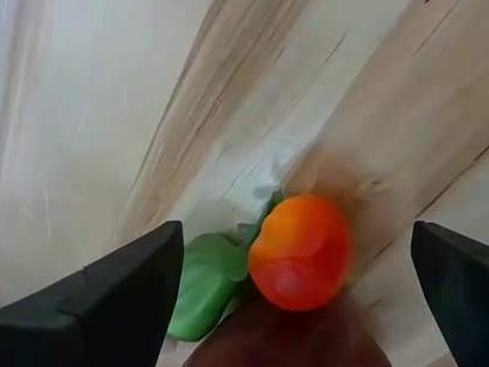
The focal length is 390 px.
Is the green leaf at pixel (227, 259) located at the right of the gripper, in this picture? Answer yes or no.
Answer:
no
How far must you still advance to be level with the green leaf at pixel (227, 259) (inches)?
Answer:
0.5
